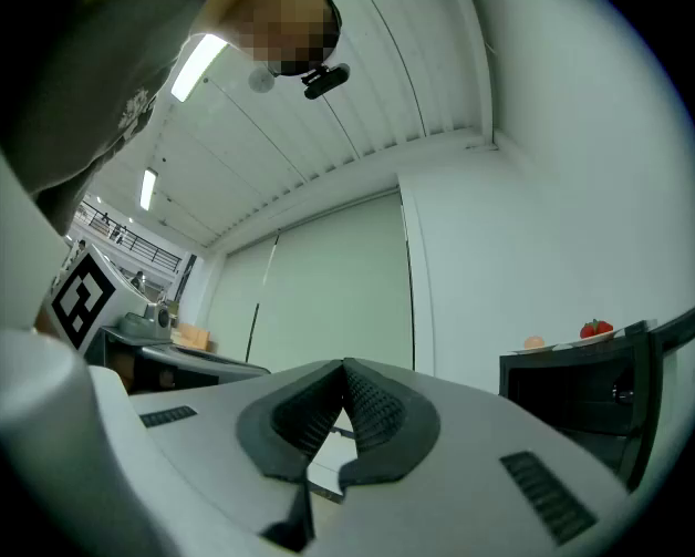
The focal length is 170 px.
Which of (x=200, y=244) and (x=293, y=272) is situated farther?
(x=200, y=244)

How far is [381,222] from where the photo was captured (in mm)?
1587

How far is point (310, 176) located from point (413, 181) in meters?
1.258

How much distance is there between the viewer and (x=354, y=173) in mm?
1626

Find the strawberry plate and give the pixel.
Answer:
(597, 331)

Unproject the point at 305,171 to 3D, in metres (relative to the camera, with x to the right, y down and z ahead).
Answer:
(-0.510, -1.328, 1.838)

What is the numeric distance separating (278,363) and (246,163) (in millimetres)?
2364

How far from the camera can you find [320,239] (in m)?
1.900

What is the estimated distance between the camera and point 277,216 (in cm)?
215.7

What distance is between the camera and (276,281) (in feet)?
6.527

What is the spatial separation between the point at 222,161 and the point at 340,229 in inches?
70.15

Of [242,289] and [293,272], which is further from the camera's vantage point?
[242,289]

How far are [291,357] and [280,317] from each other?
0.457 m

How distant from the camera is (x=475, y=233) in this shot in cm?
94.3

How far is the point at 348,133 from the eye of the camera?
1.457 meters

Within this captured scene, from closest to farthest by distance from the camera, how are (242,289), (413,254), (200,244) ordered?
(413,254), (242,289), (200,244)

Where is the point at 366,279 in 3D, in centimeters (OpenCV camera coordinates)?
(16.4, 0.9, 141.6)

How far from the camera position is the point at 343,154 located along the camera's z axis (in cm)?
167.0
